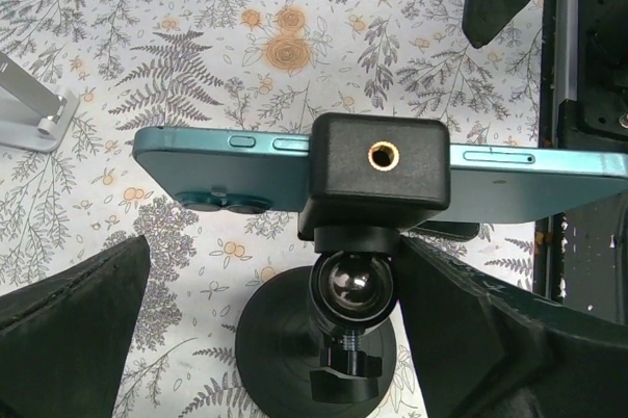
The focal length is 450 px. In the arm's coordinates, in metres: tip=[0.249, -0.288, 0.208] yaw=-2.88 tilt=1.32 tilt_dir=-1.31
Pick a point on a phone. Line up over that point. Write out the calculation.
Phone: pixel (234, 171)
Spot straight below the gripper: (276, 329)
Offset right in the picture ~ -0.009 m
Offset up in the picture ~ 0.016 m
Picture right, in the arm's axes = (cos(yaw), sin(yaw)) = (cos(-2.88), sin(-2.88)) = (-0.966, -0.259)
Picture up, in the arm's axes = (-sin(yaw), cos(yaw)) = (0.259, -0.966)
Move = offset right * picture right + offset up * picture up = -0.009 * (-0.966, -0.259) + 0.016 * (0.259, -0.966) = (0.013, -0.013) m
Target = tip + move = (0.249, -0.288) + (0.013, -0.013) = (0.262, -0.301) m
Distance to move = sqrt(0.013**2 + (-0.013)**2) = 0.018 m
Already lined up (within 0.02 m)? 0.018 < 0.02, so yes
